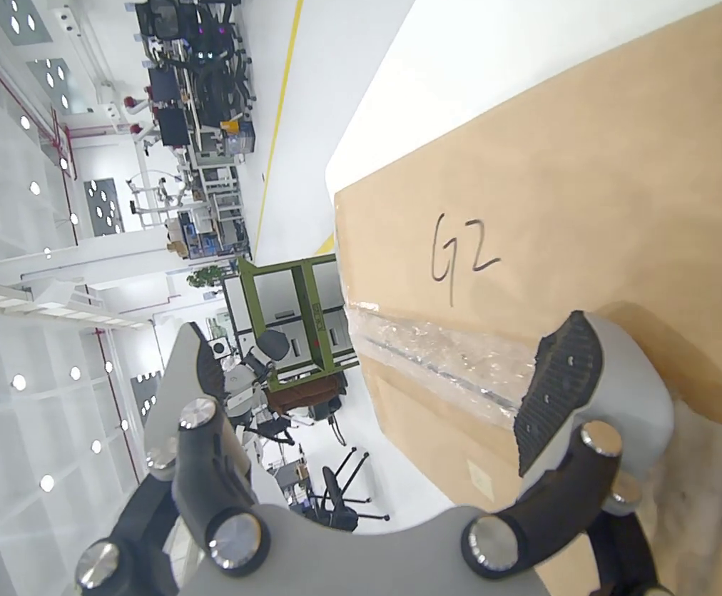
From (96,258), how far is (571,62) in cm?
629.1

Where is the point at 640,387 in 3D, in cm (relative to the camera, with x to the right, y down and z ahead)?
(6.4, 2.1, 7.2)

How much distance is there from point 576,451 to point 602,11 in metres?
0.289

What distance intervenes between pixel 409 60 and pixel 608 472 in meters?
0.474

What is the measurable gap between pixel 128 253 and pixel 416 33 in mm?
5968

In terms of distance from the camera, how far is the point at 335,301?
2.180 m

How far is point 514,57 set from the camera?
277 mm

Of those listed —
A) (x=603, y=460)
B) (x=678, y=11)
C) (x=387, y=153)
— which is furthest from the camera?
(x=387, y=153)

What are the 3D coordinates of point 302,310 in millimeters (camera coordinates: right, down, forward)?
(-360, 72, 2046)

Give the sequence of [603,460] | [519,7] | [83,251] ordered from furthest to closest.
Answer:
[83,251] > [519,7] > [603,460]

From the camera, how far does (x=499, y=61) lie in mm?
292

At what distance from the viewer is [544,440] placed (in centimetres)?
7.8

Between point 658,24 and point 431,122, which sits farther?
point 431,122

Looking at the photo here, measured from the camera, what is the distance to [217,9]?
372.2 cm

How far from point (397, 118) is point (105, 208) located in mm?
7200

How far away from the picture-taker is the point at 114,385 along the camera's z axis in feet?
20.777

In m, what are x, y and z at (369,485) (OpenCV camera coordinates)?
(0.063, 1.848, 3.270)

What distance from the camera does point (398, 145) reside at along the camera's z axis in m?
0.482

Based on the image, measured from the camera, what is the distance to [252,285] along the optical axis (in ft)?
5.885

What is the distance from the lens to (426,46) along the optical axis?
1.220 ft

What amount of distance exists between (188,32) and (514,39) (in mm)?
4898

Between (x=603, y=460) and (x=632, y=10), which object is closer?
(x=603, y=460)

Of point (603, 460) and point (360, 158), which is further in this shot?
point (360, 158)
